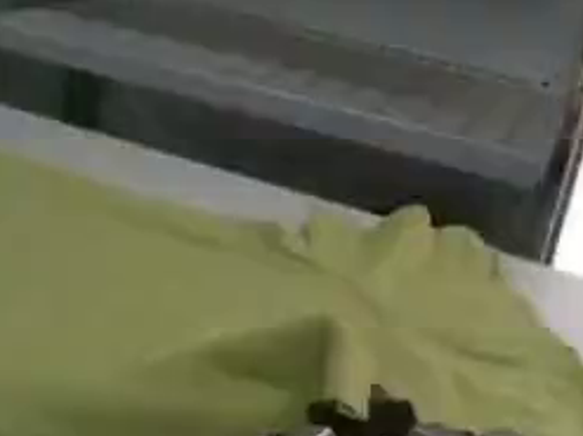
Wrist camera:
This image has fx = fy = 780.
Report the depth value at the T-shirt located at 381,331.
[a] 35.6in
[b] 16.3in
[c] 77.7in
b

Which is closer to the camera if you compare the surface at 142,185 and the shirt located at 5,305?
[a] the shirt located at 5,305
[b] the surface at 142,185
a

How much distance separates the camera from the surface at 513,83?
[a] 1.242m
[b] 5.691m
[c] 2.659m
a

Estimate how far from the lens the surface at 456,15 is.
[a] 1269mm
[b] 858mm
a

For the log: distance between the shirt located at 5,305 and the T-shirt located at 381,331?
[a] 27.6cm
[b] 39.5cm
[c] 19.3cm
c

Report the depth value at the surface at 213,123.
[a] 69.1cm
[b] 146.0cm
b

